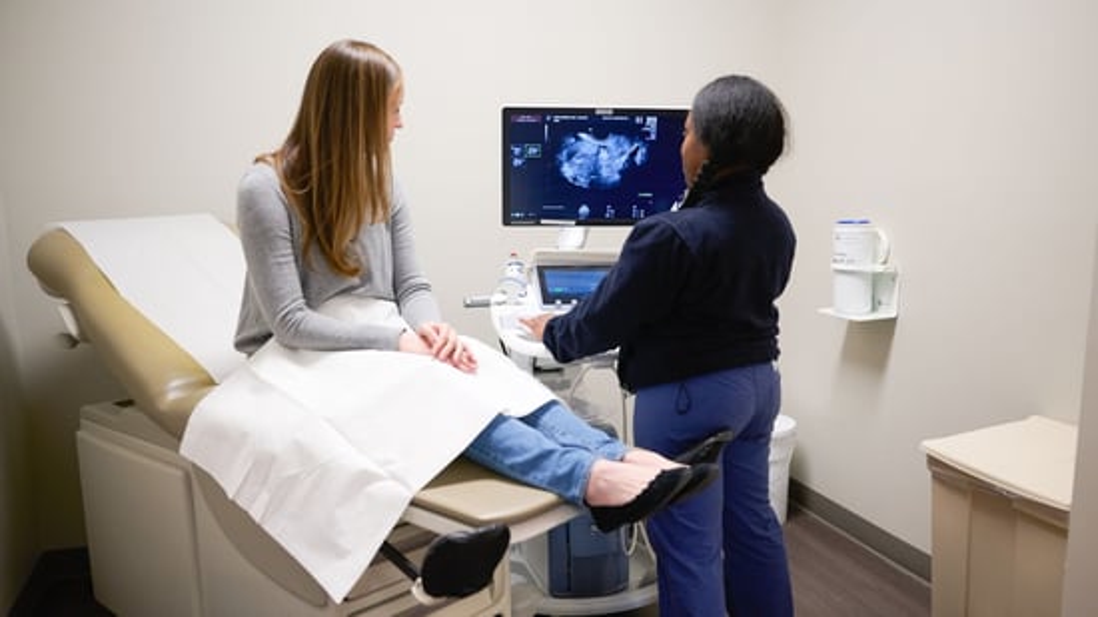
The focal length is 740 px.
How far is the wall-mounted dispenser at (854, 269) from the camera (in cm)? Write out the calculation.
Edges: (859, 218), (859, 322)
True span ≈ 30.6 cm
Span in the image = 322 − 218 = 104 px
Depth = focal length × true span ÷ span in the image = 740 × 30.6 ÷ 104 = 217.7 cm
